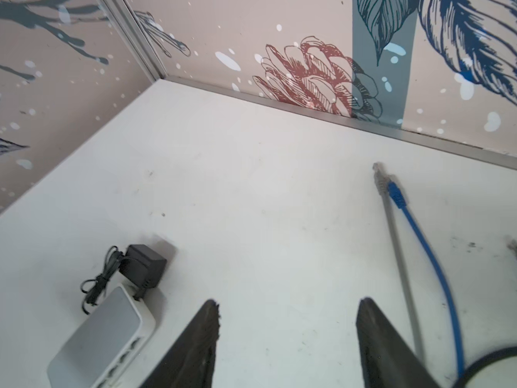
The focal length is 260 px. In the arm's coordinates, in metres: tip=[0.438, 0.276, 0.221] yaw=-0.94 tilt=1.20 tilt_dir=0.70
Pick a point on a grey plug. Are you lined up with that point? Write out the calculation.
Grey plug: pixel (379, 174)
Spot straight below the gripper: (323, 370)
Offset right in the image ~ 0.098 m
Offset up in the image ~ 0.198 m
Image right, in the arm's axes = (cos(yaw), sin(yaw)) = (cos(-0.94), sin(-0.94)) = (0.590, -0.808)
Image up, in the arm's axes = (-sin(yaw), cos(yaw)) = (0.808, 0.590)
Move = offset right * image right + offset up * image up = 0.098 * (0.590, -0.808) + 0.198 * (0.808, 0.590) = (0.218, 0.038) m
Goal = tip + move = (0.438, 0.276) + (0.218, 0.038) = (0.656, 0.314) m
Length of the move = sqrt(0.218**2 + 0.038**2) = 0.221 m
Lined up (within 0.02 m)? 0.221 >= 0.02, so no
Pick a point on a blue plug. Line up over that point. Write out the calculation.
Blue plug: pixel (396, 193)
Spot straight below the gripper: (323, 370)
Offset right in the image ~ 0.110 m
Offset up in the image ~ 0.166 m
Image right, in the arm's axes = (cos(yaw), sin(yaw)) = (cos(-0.94), sin(-0.94)) = (0.590, -0.808)
Image up, in the arm's axes = (-sin(yaw), cos(yaw)) = (0.808, 0.590)
Move = offset right * image right + offset up * image up = 0.110 * (0.590, -0.808) + 0.166 * (0.808, 0.590) = (0.199, 0.009) m
Goal = tip + move = (0.438, 0.276) + (0.199, 0.009) = (0.637, 0.285) m
Length of the move = sqrt(0.199**2 + 0.009**2) = 0.199 m
Already lined up (within 0.02 m)? 0.199 >= 0.02, so no
